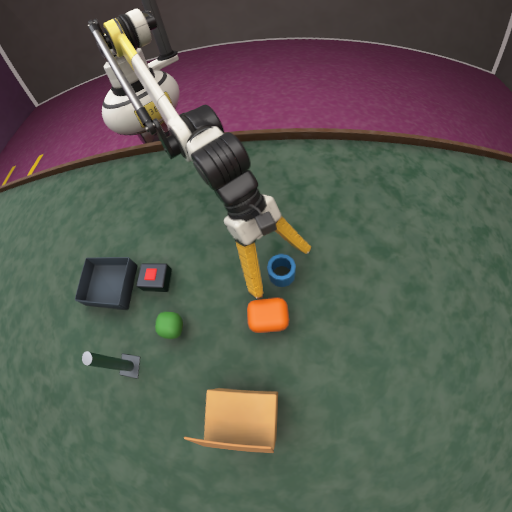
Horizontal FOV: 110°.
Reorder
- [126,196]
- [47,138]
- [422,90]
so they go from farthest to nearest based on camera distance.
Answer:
[47,138] > [422,90] > [126,196]

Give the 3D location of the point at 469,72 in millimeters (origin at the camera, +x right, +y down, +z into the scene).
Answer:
(3217, -2765, 2376)

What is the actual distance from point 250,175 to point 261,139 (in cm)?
43.7

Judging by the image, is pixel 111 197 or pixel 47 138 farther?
pixel 47 138

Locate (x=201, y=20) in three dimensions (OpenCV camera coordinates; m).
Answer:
(-0.772, -3.334, 2.659)

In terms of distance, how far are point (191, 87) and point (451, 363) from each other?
305.7 centimetres

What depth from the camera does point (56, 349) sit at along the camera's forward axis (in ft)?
1.787

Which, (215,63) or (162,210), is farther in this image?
(215,63)

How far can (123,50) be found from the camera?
392 mm

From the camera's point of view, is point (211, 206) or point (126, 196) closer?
point (211, 206)

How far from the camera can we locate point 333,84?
7.095 feet

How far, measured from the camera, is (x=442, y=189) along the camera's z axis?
0.625 meters

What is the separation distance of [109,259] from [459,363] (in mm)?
863

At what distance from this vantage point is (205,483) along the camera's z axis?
39.0 centimetres

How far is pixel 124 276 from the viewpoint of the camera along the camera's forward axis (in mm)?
565

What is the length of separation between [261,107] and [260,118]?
0.176 metres

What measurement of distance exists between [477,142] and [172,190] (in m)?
2.630

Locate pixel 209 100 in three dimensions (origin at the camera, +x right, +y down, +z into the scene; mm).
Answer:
(-445, -1488, 2217)

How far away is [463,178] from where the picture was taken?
636 mm

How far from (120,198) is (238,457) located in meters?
0.764

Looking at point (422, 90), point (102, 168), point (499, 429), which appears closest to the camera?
point (499, 429)

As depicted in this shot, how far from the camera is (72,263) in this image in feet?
2.156

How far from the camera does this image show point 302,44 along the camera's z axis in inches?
107.83
